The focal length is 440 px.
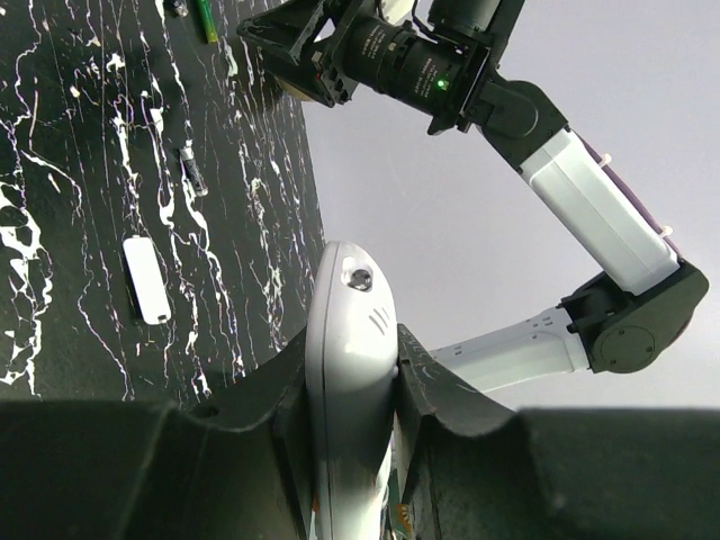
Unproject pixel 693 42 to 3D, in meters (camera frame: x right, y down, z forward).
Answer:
(0.520, -0.364, 0.681)

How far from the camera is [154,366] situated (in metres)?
0.305

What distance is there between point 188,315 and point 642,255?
40.5 cm

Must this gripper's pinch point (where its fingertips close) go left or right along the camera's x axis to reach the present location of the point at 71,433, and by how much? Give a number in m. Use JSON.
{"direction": "left", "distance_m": 0.020}

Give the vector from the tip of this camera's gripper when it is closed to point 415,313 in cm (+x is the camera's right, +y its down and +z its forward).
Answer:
(10.4, 5.5, 68.6)

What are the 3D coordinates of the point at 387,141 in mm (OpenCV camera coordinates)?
(47, -240, 792)

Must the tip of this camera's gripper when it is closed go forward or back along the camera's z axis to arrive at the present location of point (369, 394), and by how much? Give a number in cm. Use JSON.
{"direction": "back", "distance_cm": 5.3}

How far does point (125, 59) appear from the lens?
0.315 m

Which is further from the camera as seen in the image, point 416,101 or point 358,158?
point 358,158

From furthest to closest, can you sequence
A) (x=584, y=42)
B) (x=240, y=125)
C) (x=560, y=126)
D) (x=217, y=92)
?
(x=584, y=42) → (x=240, y=125) → (x=217, y=92) → (x=560, y=126)

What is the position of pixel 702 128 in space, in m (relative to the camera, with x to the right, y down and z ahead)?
(0.549, -0.234, 0.698)

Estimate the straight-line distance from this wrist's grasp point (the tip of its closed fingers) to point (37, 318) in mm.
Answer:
181

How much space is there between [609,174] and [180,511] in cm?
43.8

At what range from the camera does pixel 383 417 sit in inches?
3.94

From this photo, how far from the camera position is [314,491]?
10.8 cm

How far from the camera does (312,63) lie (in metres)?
0.384

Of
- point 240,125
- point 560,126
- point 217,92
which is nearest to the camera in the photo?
point 560,126

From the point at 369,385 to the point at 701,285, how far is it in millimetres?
434

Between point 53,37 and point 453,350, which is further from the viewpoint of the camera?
point 453,350

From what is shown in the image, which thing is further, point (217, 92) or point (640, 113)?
point (640, 113)

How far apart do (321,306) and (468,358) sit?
0.431 meters

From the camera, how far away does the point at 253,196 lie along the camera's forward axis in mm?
506

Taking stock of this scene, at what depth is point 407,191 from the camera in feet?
2.625

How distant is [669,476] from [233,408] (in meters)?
0.063

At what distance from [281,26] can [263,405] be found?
39.5 centimetres

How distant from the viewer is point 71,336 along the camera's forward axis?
24.2 cm

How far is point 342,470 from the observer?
10.1 centimetres
